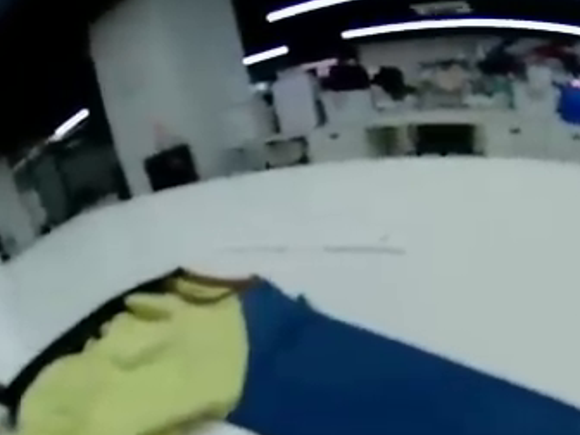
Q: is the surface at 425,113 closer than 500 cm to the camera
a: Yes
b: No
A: a
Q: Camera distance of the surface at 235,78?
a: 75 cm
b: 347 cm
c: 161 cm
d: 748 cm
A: b
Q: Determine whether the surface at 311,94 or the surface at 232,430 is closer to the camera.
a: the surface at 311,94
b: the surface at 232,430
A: b
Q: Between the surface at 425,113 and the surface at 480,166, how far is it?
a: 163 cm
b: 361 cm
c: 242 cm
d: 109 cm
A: a
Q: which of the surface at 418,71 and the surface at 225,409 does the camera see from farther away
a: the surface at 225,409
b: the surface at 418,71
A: b
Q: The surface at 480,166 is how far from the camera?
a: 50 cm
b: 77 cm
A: b
